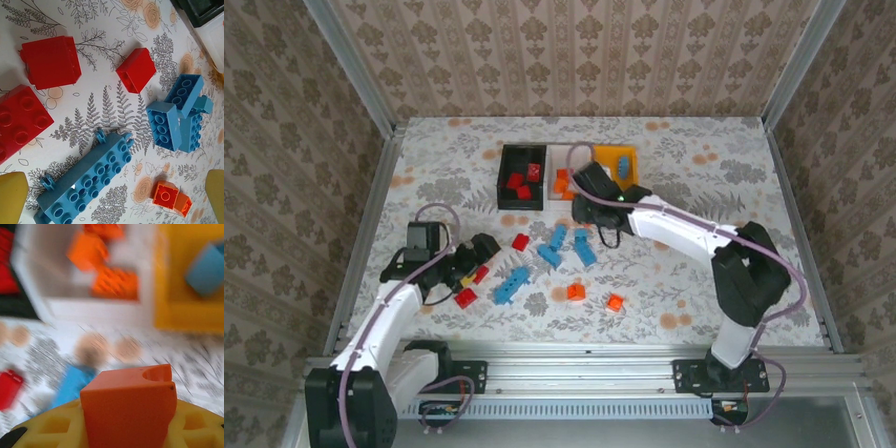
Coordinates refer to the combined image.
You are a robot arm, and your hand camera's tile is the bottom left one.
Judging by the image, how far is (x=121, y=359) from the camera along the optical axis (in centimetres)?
20.4

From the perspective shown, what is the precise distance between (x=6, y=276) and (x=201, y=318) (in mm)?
213

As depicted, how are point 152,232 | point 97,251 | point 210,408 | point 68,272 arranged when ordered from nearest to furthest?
point 152,232 < point 210,408 < point 97,251 < point 68,272

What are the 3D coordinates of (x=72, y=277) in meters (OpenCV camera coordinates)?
(-0.049, -0.074, 0.231)

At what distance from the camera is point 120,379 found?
0.083m

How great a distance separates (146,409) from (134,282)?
0.148m

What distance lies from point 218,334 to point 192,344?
0.027 m

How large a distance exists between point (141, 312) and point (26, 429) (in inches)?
4.88

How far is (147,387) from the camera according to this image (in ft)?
0.218

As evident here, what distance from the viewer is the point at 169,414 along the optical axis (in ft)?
0.226

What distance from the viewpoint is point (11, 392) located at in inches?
8.74

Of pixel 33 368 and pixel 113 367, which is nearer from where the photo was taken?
pixel 113 367

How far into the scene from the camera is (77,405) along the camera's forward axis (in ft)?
0.263

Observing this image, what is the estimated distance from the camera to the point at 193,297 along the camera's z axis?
187 millimetres

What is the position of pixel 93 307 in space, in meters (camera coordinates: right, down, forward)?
(-0.017, -0.027, 0.176)

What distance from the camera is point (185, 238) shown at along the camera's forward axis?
0.647 ft

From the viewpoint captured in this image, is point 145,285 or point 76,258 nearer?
point 145,285
